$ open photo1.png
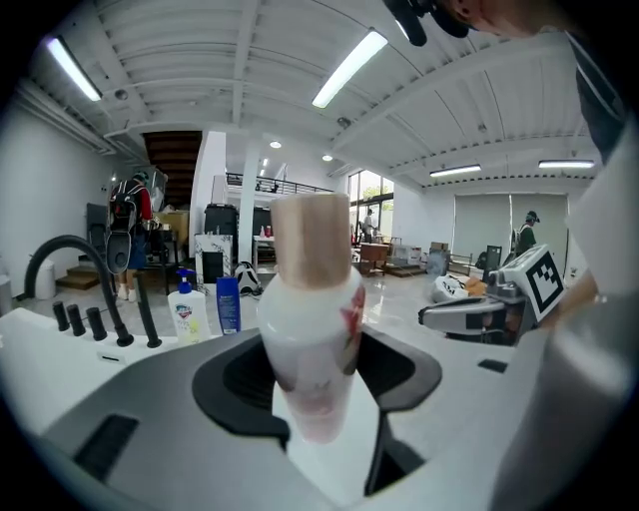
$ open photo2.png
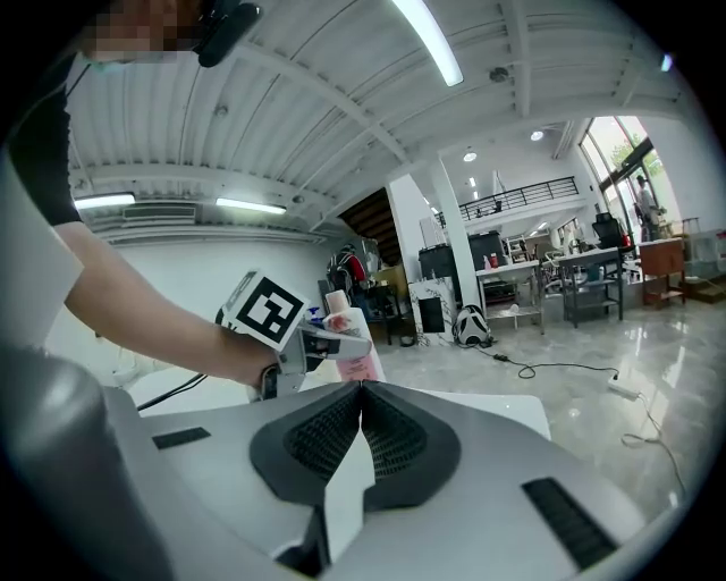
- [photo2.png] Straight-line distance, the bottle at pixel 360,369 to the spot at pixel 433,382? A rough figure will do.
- 4 feet
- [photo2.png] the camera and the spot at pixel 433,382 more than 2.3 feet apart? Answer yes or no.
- yes
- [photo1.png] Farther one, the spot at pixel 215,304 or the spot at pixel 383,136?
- the spot at pixel 383,136
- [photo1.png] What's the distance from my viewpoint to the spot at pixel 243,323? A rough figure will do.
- 4 feet
